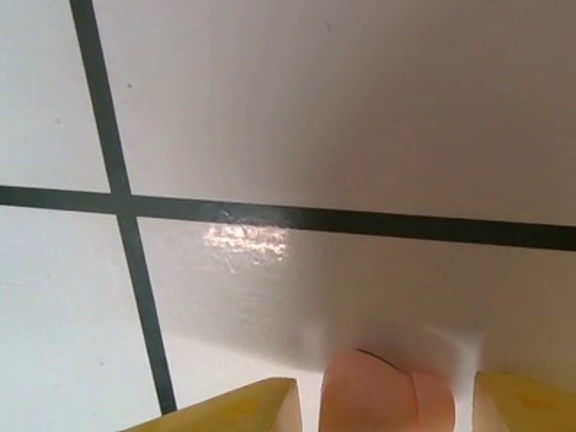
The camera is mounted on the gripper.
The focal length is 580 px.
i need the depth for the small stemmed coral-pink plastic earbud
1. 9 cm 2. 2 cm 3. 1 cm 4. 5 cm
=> 1
